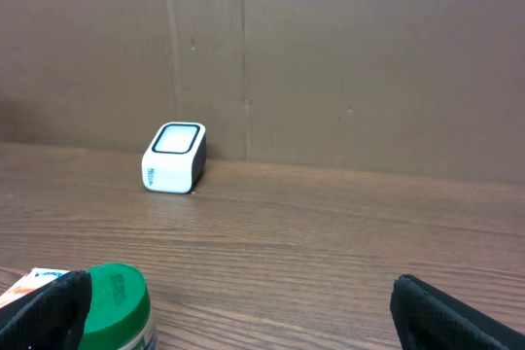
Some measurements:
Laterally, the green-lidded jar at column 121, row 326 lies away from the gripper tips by 8.1 centimetres to the left.
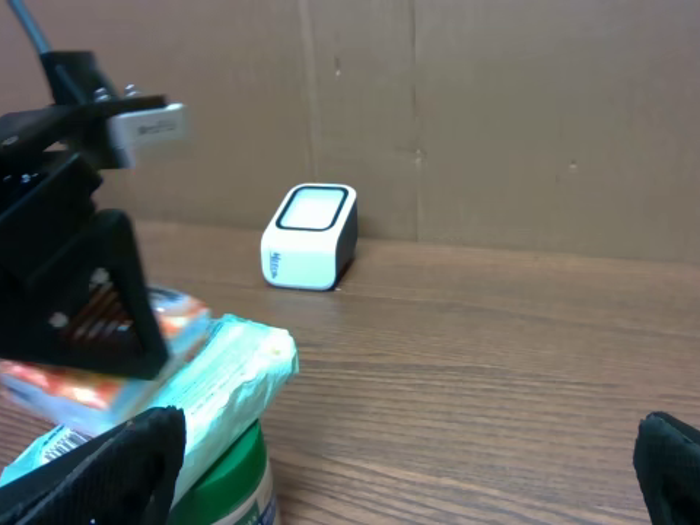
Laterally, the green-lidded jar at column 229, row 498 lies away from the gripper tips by 8.2 centimetres to the left.
